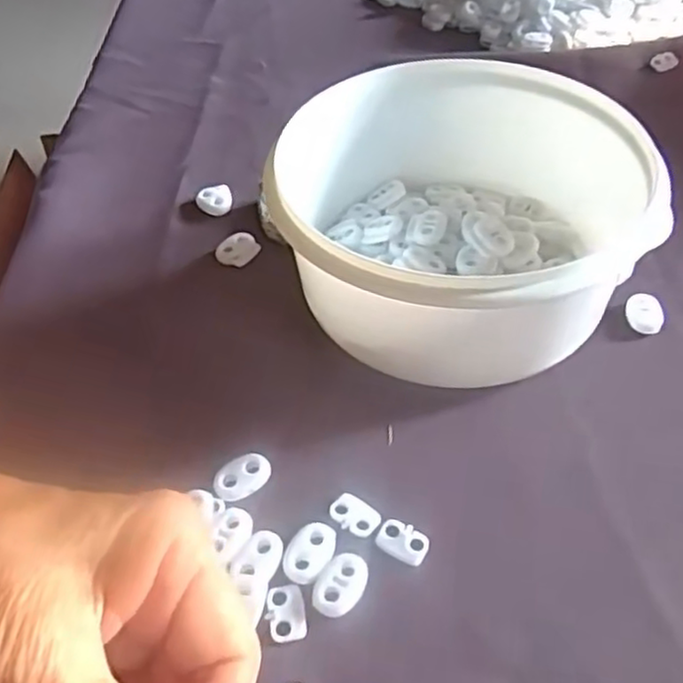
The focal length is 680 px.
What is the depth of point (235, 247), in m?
0.36
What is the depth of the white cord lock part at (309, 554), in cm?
24.4
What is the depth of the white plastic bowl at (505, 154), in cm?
31.1
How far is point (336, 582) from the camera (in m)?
0.23
